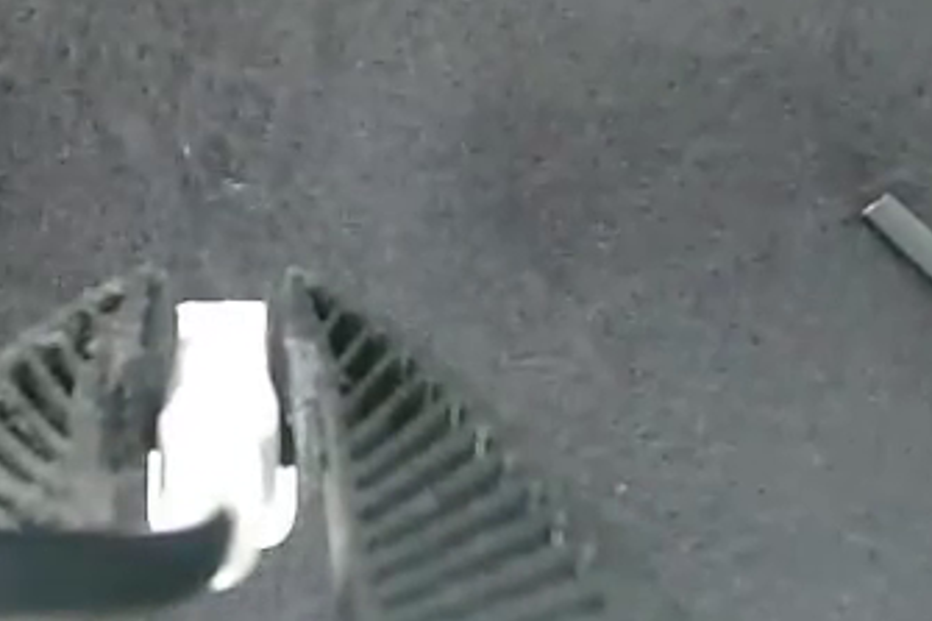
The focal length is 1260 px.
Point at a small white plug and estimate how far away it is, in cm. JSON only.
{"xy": [218, 444], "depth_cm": 11.7}
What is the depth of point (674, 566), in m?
0.186
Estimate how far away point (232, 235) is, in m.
0.183
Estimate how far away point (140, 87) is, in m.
0.182
